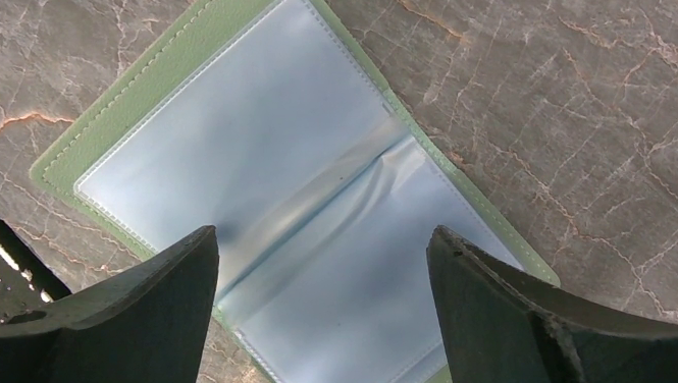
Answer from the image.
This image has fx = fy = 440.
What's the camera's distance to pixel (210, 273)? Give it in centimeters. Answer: 13.8 cm
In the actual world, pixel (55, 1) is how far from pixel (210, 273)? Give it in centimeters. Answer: 11.9 cm
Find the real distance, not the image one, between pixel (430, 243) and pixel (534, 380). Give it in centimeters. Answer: 7.4 cm
